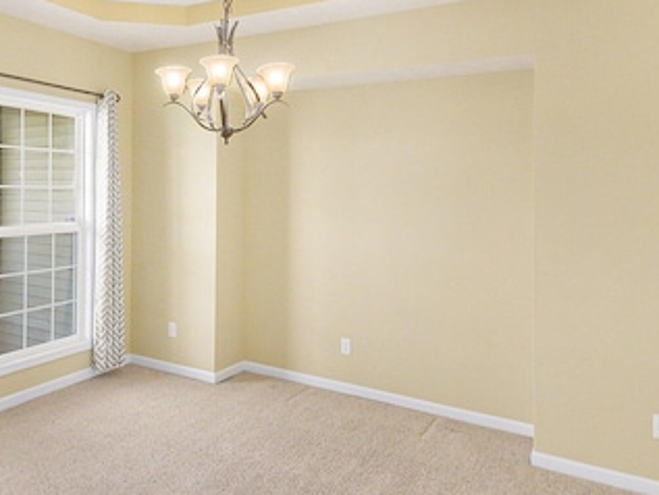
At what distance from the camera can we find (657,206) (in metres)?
3.52

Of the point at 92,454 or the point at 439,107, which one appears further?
the point at 439,107

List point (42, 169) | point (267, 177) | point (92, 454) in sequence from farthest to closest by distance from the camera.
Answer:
point (267, 177) > point (42, 169) > point (92, 454)

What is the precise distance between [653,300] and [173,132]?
11.1 ft

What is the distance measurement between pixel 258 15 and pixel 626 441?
3.28 meters

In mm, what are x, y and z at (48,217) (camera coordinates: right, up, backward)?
(-2180, 230, -4368)

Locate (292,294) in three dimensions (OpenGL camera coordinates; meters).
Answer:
(-0.35, -0.37, -5.08)

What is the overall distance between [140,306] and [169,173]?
1.21 meters

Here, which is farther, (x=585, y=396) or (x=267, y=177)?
(x=267, y=177)

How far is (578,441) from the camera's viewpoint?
3780mm

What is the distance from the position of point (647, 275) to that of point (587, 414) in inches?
32.4

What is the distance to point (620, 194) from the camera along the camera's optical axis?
11.7ft

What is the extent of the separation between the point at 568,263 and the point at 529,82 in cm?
127

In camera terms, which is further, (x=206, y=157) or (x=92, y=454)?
(x=206, y=157)

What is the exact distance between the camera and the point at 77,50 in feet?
14.2

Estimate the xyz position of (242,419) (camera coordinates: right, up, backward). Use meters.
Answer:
(-0.63, -1.16, -4.19)

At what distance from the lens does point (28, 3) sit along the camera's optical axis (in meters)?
3.53

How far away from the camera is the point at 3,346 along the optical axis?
4033 millimetres

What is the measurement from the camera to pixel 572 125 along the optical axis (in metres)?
3.65

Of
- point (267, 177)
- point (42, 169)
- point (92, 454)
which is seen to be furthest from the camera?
point (267, 177)

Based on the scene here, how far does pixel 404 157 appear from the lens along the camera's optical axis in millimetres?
4595

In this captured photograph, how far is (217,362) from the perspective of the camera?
492cm

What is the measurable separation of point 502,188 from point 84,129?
314 centimetres
